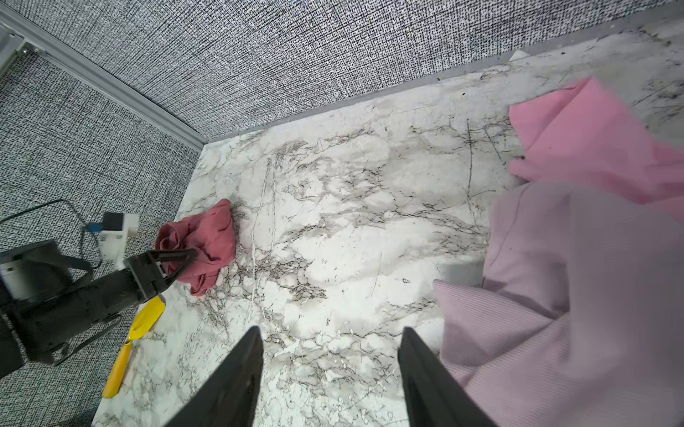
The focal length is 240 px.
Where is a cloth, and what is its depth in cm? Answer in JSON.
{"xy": [203, 232], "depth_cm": 45.6}
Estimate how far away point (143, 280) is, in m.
0.359
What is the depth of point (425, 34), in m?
0.349
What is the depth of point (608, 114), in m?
0.222
